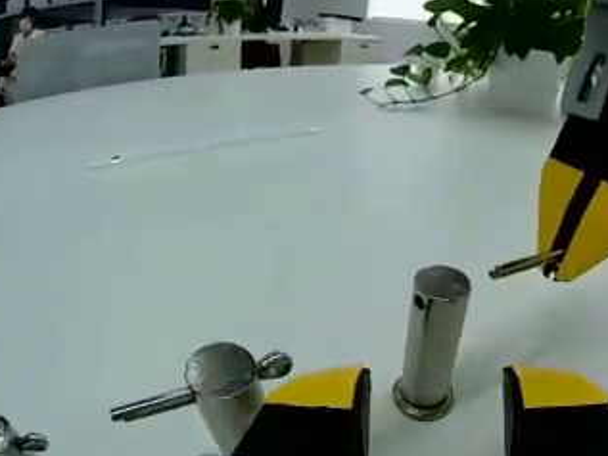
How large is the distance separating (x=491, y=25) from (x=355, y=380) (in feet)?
2.218

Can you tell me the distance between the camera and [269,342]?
0.639 feet

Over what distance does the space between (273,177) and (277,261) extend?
0.137m

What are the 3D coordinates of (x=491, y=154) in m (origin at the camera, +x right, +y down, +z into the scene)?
(0.221, -0.088, 0.438)

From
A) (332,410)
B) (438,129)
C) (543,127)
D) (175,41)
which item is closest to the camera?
(332,410)

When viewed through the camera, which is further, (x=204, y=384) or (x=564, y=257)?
(x=564, y=257)

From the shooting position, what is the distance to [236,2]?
2925mm

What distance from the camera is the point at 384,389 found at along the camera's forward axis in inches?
6.53

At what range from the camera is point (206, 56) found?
2.609m

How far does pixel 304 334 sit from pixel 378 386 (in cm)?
4.8

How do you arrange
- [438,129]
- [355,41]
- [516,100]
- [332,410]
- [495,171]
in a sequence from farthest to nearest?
[355,41]
[516,100]
[438,129]
[495,171]
[332,410]

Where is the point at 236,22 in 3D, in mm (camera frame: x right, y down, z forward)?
(-642, -1620, 2994)

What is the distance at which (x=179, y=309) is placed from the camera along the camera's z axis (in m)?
0.217

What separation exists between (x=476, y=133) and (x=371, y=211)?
0.307m

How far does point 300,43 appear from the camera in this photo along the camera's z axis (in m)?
3.605

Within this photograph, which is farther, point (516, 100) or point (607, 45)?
point (516, 100)

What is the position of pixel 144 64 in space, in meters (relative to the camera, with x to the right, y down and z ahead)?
(-0.439, -0.396, 0.940)

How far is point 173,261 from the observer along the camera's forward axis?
0.257 meters

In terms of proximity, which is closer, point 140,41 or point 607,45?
point 607,45

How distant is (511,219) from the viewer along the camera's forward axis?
0.968ft

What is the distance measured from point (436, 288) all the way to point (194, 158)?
35.3cm

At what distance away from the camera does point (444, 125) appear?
0.550m

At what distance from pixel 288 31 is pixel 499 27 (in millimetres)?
3093
